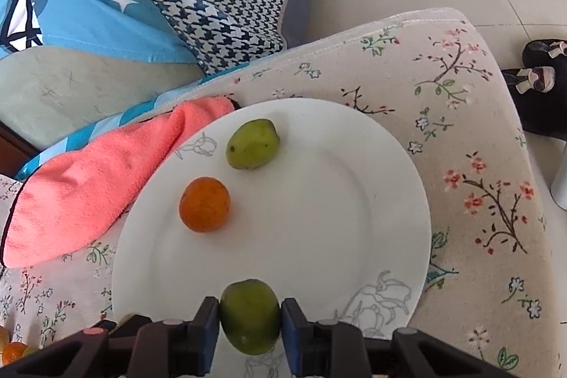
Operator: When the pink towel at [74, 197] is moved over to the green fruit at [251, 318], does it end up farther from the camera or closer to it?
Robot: closer
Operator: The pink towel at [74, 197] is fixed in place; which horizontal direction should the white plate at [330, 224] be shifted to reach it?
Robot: left
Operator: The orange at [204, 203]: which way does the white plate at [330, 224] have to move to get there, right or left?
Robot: left
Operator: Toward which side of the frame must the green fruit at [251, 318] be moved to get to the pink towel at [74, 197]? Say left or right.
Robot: left
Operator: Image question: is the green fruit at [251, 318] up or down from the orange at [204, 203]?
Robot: down
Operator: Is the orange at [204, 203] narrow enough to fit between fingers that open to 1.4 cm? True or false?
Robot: False.
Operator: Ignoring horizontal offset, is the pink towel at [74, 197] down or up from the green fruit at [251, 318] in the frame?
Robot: up
